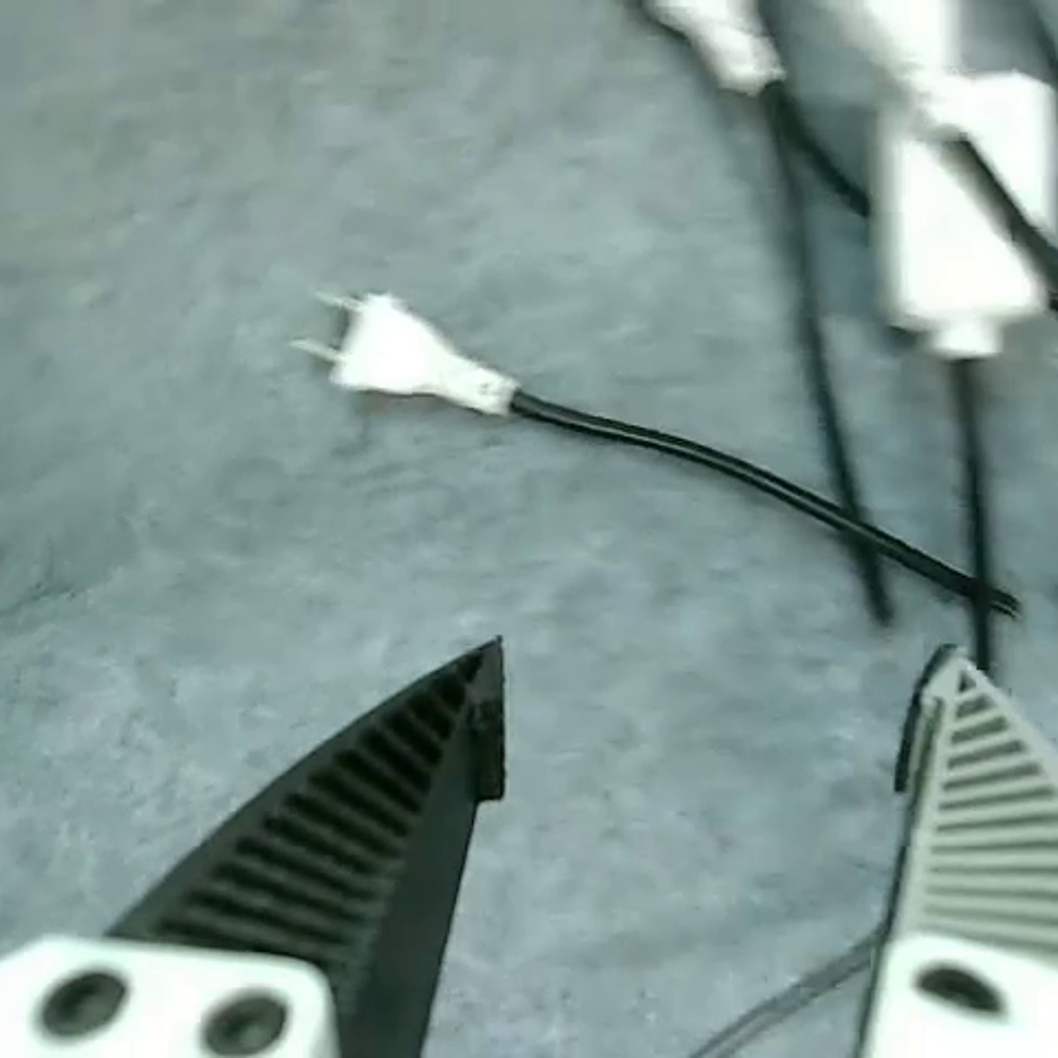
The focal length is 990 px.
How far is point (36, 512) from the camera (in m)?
0.261
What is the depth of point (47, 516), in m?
0.261
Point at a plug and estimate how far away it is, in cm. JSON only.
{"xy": [389, 351], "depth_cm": 23.5}
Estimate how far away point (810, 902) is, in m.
0.241
